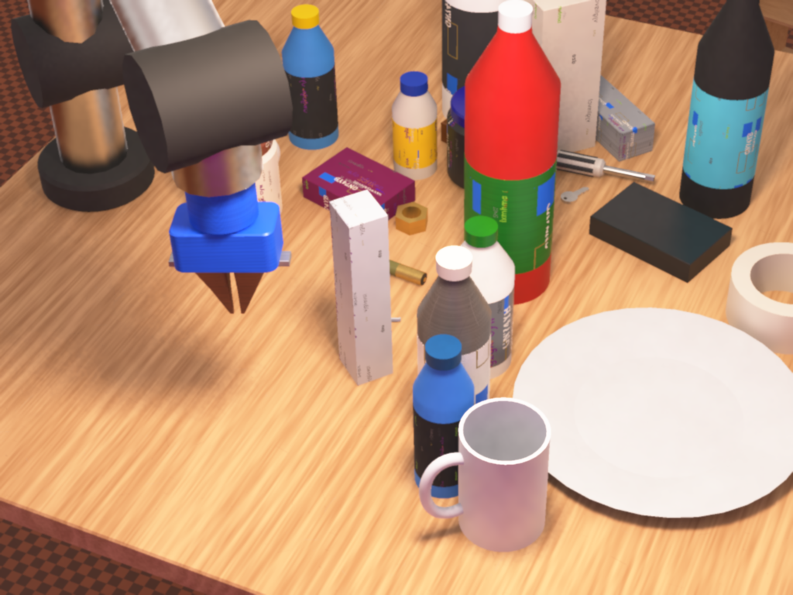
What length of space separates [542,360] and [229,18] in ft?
2.453

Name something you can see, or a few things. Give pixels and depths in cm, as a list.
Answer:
- box (660, 232): 155.2 cm
- bottle (514, 146): 138.4 cm

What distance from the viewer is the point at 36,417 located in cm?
140.8

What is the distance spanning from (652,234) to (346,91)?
45.0 centimetres

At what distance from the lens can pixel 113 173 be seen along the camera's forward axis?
1.634m

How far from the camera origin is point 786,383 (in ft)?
4.583

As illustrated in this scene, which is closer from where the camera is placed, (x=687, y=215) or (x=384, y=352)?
(x=384, y=352)

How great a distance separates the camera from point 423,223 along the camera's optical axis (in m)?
1.595

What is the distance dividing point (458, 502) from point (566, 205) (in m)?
0.438

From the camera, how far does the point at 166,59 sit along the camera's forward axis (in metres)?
1.135

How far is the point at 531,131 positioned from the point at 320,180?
0.324 m

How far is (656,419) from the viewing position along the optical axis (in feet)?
4.532

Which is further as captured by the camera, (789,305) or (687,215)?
(687,215)

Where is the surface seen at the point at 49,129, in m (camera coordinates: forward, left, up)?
(2.991, 0.685, 0.331)

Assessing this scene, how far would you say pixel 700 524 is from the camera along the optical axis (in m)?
1.292

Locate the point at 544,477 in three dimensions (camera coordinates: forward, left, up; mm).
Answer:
(1241, -121, -148)

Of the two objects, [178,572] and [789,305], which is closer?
[178,572]

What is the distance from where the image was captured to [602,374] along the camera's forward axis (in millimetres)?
1427
